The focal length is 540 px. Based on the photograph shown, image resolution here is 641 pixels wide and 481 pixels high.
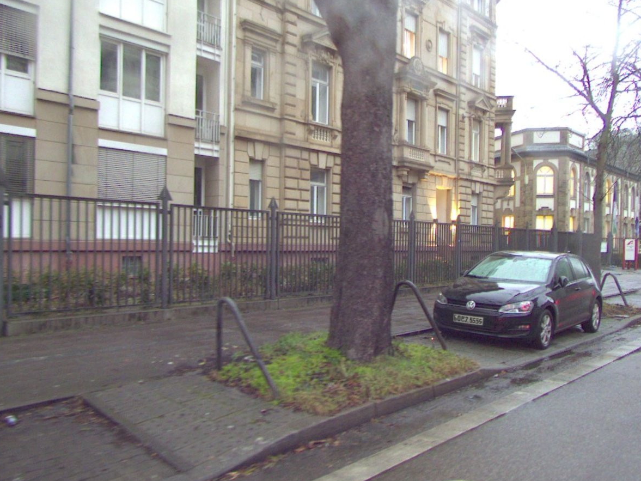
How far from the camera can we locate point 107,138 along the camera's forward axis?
14323 mm

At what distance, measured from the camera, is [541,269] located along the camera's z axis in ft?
36.7

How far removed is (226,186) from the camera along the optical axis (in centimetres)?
1741

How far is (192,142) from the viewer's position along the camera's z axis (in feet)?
53.6

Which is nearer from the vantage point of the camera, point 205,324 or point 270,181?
point 205,324

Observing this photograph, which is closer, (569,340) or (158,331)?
(158,331)

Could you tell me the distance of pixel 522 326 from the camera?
27.0ft

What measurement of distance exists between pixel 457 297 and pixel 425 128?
59.1ft

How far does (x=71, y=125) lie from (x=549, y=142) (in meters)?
35.3

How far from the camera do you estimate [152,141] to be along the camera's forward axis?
15349mm

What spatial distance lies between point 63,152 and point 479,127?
23.2 metres

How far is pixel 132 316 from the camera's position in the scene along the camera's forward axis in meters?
8.55

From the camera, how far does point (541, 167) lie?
4055cm

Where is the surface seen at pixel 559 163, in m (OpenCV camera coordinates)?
(17.00, -5.30, 40.04)

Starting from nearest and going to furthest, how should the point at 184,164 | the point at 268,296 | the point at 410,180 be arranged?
the point at 268,296 → the point at 184,164 → the point at 410,180

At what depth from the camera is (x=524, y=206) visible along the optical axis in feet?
134

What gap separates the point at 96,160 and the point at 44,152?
1355 mm

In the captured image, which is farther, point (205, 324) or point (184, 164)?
point (184, 164)

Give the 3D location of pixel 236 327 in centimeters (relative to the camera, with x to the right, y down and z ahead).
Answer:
(-134, 133, 850)

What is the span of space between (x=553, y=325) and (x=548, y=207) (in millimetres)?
34165

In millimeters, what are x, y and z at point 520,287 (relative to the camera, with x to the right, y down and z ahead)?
(3080, 703, 8585)

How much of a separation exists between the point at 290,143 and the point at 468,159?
515 inches

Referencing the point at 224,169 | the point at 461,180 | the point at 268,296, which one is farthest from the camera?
the point at 461,180
